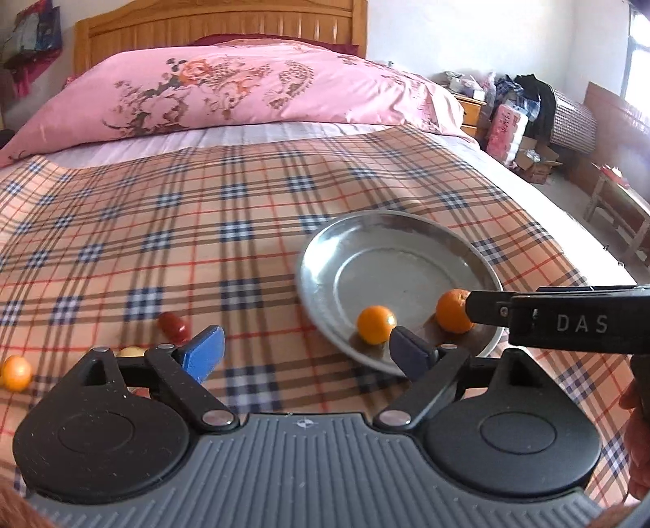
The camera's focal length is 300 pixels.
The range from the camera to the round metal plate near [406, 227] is 347 millimeters.
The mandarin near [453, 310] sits 246 millimeters from the camera.
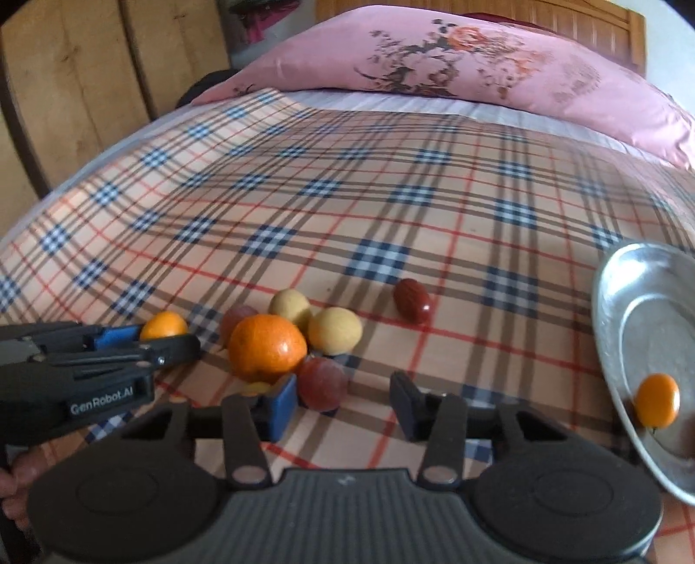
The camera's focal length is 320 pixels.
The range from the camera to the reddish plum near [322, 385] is 153 millimeters.
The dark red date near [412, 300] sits 188 millimeters from the camera.
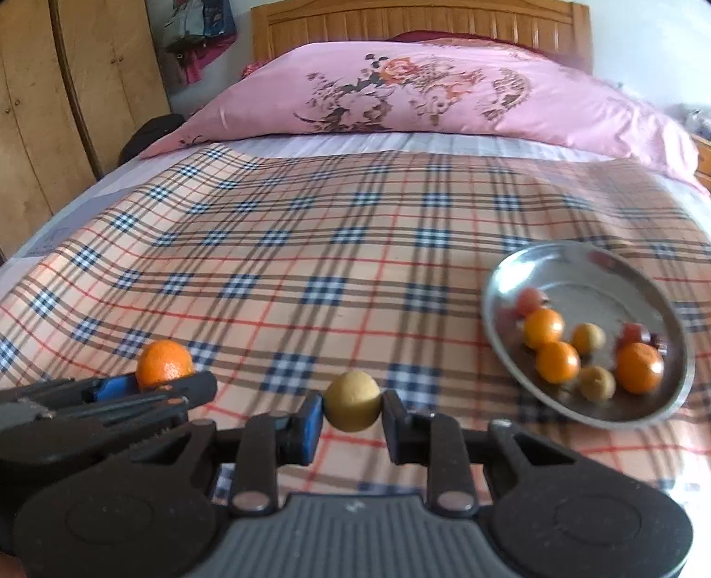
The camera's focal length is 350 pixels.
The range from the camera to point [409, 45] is 884 millimeters.
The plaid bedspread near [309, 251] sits 403 millimeters from the camera.
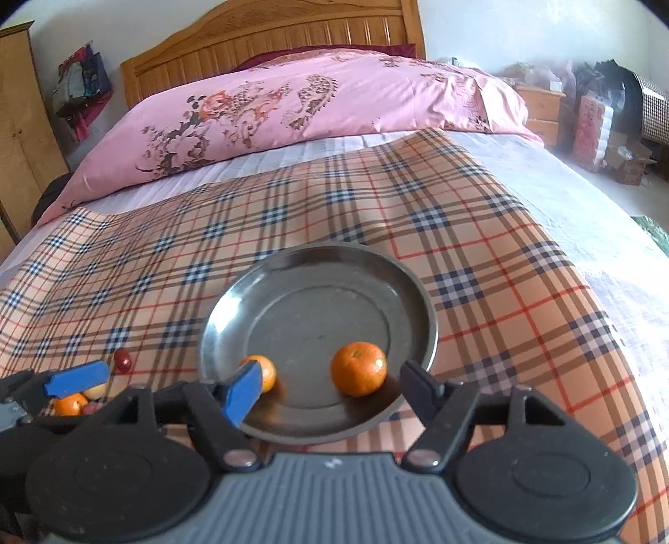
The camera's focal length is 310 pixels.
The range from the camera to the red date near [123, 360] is 278 millimeters.
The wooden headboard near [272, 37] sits 1370 millimeters from the camera.
